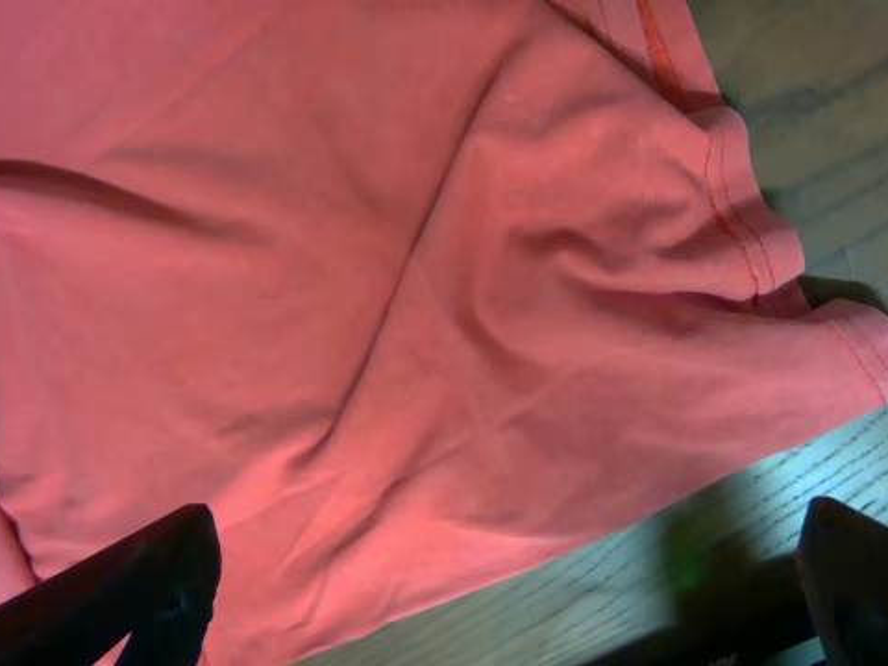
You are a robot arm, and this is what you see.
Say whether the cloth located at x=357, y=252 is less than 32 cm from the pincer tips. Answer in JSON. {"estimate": true}
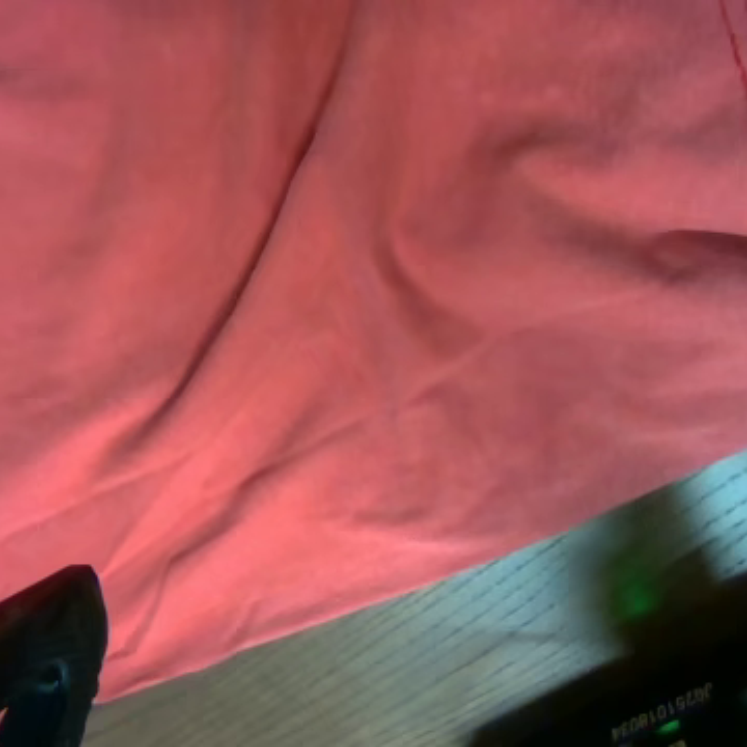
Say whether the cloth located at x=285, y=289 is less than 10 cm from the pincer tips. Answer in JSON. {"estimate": false}
